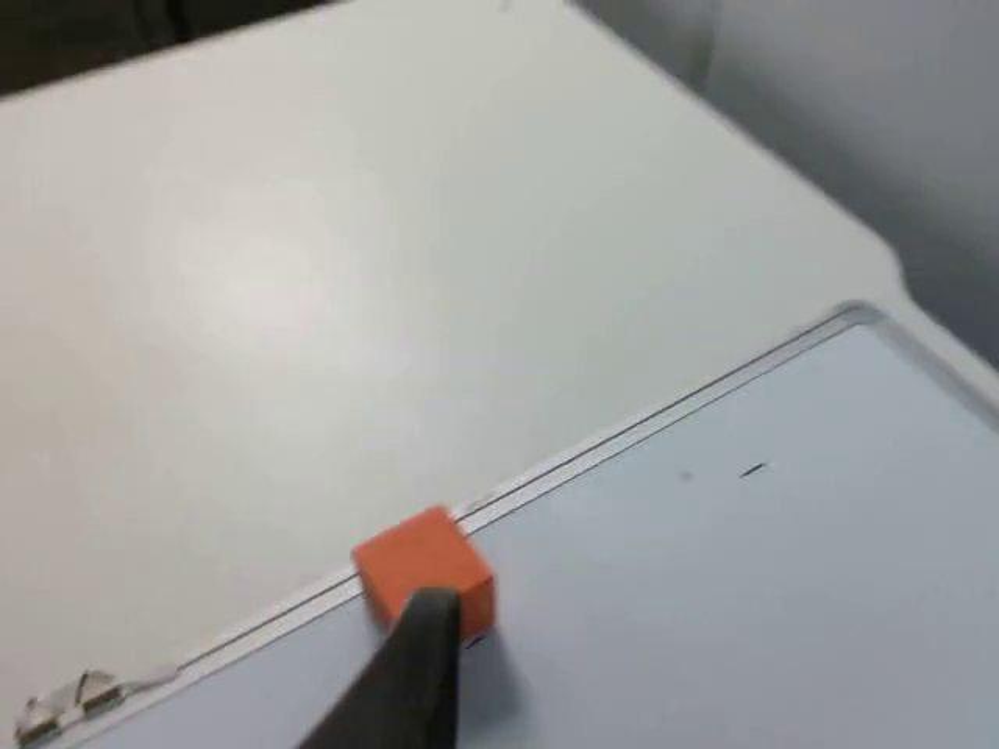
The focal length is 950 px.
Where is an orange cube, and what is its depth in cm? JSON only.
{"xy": [425, 553], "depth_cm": 44.1}
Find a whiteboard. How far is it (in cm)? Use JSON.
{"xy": [768, 576], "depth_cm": 48.9}
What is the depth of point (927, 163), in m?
0.65
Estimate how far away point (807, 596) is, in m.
0.48
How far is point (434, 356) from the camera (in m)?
0.59
